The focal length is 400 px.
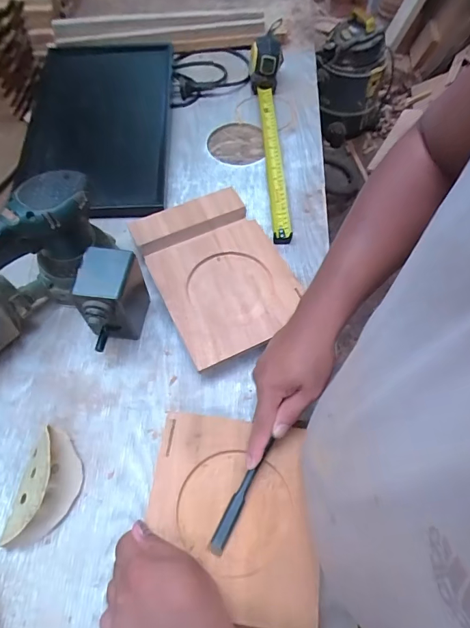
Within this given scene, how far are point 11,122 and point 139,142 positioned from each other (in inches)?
10.44

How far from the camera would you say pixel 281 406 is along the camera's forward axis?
40.4 centimetres

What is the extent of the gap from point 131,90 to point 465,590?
2.736 ft

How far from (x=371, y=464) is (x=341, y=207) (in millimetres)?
1676

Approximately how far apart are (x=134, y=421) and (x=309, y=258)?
13.02 inches

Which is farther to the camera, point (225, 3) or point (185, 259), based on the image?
point (225, 3)

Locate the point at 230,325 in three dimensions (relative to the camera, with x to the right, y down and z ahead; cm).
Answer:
(-0.6, 1.4, 50.6)

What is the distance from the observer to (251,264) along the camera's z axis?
54.7 centimetres

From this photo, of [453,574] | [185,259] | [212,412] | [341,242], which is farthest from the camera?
[185,259]

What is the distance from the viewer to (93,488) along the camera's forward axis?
1.444 feet

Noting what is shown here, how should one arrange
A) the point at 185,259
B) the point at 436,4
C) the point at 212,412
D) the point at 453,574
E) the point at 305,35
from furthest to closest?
the point at 436,4 → the point at 305,35 → the point at 185,259 → the point at 212,412 → the point at 453,574

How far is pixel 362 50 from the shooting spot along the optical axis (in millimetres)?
1707

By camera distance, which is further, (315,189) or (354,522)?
(315,189)

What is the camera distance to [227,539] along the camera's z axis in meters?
0.392

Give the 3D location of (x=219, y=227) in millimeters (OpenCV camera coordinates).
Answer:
(-22, -126, 589)

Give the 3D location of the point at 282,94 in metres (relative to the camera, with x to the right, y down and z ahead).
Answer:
(0.091, -0.422, 0.775)

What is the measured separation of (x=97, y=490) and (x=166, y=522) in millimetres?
93

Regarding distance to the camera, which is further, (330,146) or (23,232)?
(330,146)

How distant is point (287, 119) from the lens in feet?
2.468

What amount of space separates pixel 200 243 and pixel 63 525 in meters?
0.375

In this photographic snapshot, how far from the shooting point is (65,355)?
0.514 m

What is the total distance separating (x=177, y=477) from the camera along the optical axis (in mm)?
418

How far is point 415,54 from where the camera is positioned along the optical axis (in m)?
2.244
